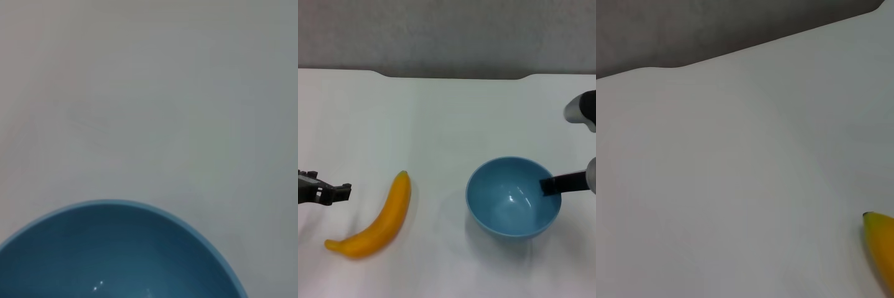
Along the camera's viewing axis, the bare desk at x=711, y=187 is 34 centimeters out.
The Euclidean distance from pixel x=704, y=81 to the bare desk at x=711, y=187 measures 15 centimeters.
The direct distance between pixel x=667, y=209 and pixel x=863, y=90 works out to 25 centimeters.
